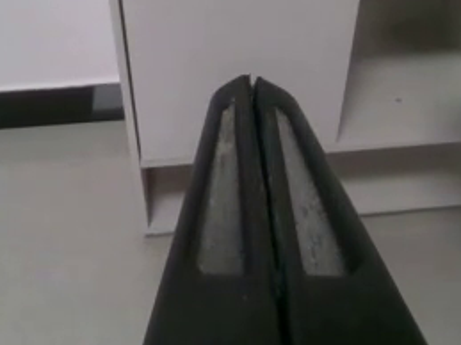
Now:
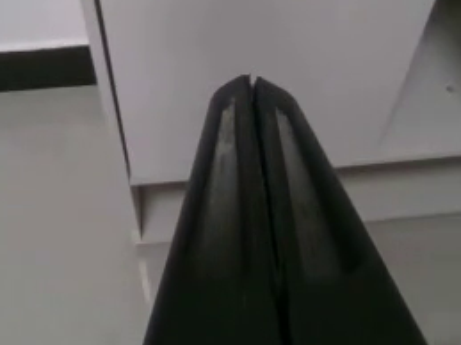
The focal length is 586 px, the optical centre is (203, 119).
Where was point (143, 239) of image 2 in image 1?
[151, 227]
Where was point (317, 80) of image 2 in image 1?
[287, 73]
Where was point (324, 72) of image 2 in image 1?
[291, 65]
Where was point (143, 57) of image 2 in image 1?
[159, 50]
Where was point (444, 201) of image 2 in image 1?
[405, 201]
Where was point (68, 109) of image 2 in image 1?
[91, 137]
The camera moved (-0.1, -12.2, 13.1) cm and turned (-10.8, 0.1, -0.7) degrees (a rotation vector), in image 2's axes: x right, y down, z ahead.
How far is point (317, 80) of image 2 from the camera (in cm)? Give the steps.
Same point in image 1: (287, 73)
Lens distortion: small
With the camera's turn undone = (287, 73) rotated by (10.8, -0.1, 0.7) degrees = (290, -40)
Shift in y = -40 - 80 = -120 px
Pixels from centre = -40 - 119 = -159 px
Depth = (focal length * move down - pixels from centre * move ahead) / shift = (586 * (-12.2) - (-159) * 13.1) / (-120) = (-7149.2 - (-2082.9)) / (-120) = -5066.3 / (-120) = 42.2 cm
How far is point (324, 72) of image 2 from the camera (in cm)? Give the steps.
Same point in image 1: (291, 65)
Lens distortion: small
With the camera's turn undone = (291, 65) rotated by (10.8, -0.1, 0.7) degrees = (294, -49)
Shift in y = -49 - 72 = -121 px
Pixels from centre = -49 - 119 = -168 px
Depth = (focal length * move down - pixels from centre * move ahead) / shift = (586 * (-12.2) - (-168) * 13.1) / (-121) = (-7149.2 - (-2200.8)) / (-121) = -4948.4 / (-121) = 40.9 cm
